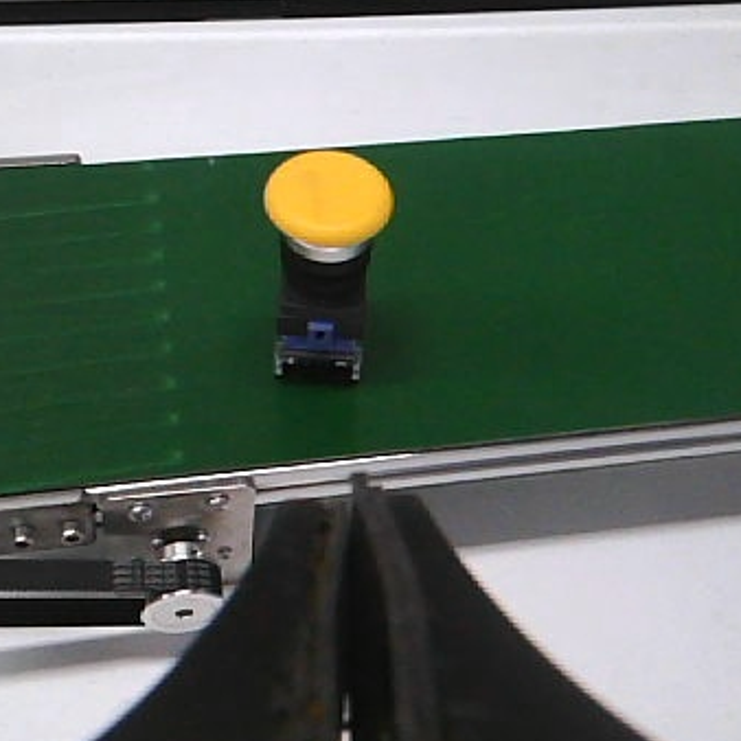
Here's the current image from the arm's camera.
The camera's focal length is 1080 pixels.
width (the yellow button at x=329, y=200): 0.038 meters
